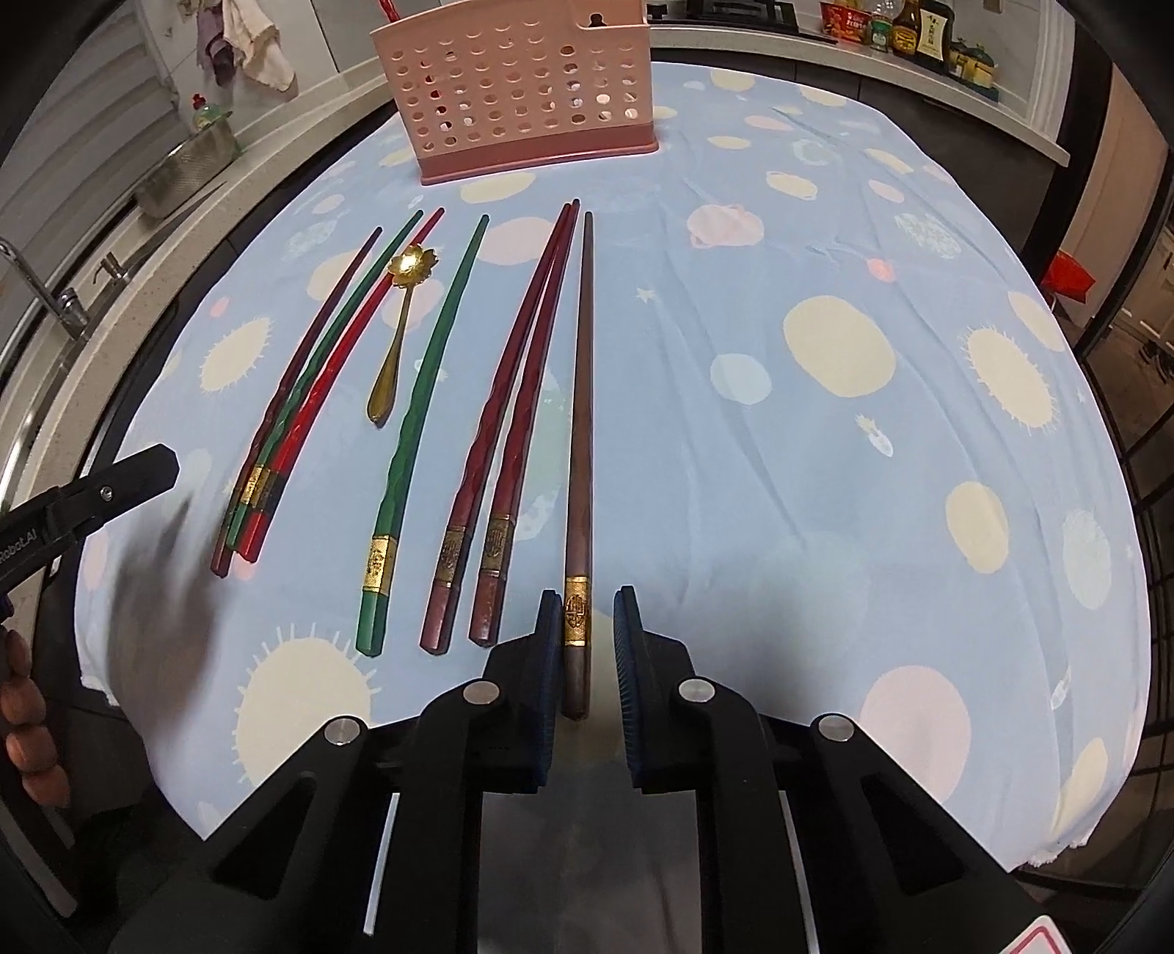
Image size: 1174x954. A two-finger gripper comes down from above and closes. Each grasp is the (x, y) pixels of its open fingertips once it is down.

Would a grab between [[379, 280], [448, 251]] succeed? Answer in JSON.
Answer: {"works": true}

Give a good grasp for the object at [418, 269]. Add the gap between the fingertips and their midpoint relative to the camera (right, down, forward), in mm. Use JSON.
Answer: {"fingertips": [[374, 291], [452, 242]], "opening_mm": 51, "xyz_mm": [-96, -124, 213]}

